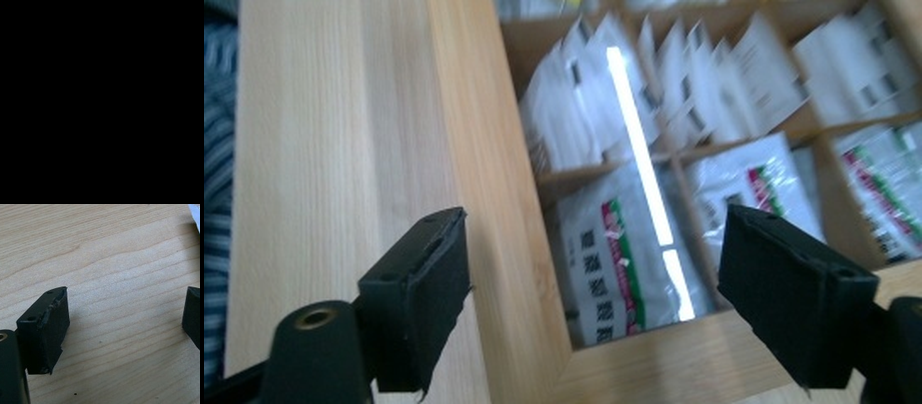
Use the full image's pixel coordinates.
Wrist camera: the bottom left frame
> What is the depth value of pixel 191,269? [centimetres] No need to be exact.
roughly 12 cm
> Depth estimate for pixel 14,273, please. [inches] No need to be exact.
roughly 5 in
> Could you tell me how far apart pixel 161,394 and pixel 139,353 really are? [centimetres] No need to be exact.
roughly 2 cm
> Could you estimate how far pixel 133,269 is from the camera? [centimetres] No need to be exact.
roughly 12 cm
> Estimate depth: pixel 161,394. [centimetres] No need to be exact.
roughly 9 cm
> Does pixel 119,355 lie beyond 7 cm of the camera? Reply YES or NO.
YES
